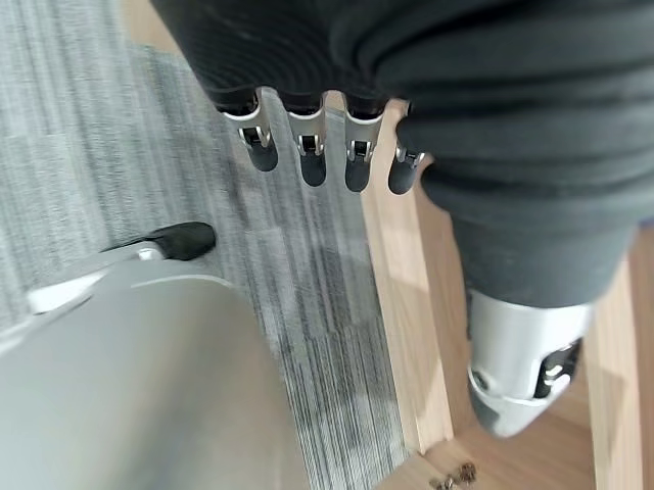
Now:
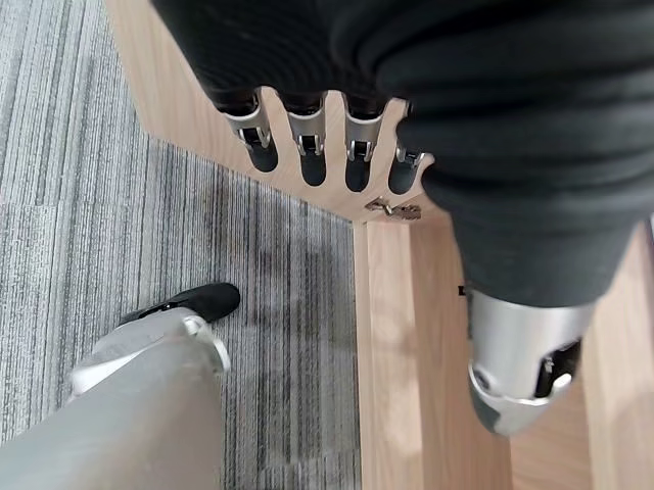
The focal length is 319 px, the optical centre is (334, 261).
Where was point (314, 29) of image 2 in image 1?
on the gripper
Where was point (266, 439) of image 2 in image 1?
[306, 317]
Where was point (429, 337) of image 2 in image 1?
[429, 215]
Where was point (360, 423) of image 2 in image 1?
[379, 295]
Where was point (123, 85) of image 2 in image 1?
out of view
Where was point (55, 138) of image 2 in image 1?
[42, 61]
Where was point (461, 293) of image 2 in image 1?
hidden
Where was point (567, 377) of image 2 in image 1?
on the gripper
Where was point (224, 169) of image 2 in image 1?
hidden
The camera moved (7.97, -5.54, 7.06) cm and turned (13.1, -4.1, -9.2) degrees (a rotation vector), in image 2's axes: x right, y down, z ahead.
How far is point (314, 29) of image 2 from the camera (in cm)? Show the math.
Match in image 1: it moves with the camera, so can't triangulate
Depth by eye ≈ 5.7 cm
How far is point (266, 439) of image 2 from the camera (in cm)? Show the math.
Match in image 1: (306, 317)
Lens distortion: small
With the camera's turn undone = (306, 317) rotated by (-13.1, 4.1, 9.2) degrees = (313, 392)
Shift in x = 313 - 266 = 47 px
Pixels from centre = 313 - 334 = -21 px
Depth = (focal length · move right - pixels from centre · move ahead) / shift = (319 · 7.97 - (-21) · 7.06) / 47 = (2542.43 - (-148.26)) / 47 = 2690.69 / 47 = 57.2 cm
